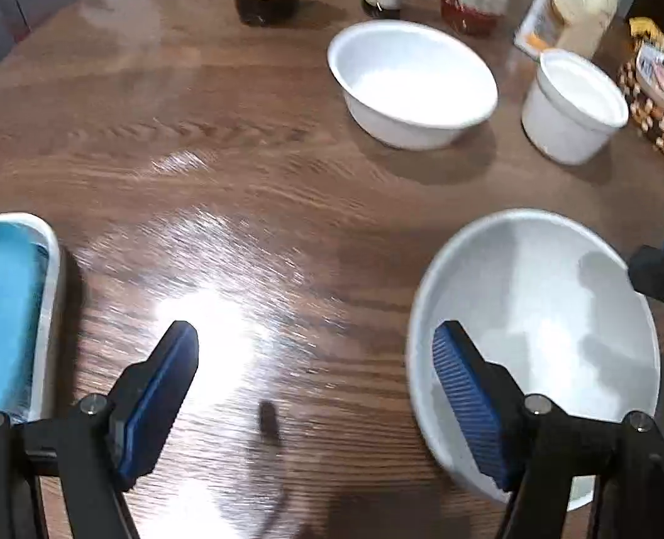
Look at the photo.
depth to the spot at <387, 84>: 0.275 m
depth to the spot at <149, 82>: 0.274 m
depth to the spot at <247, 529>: 0.155 m
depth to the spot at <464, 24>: 0.330 m
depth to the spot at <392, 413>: 0.186 m
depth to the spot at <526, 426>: 0.073 m
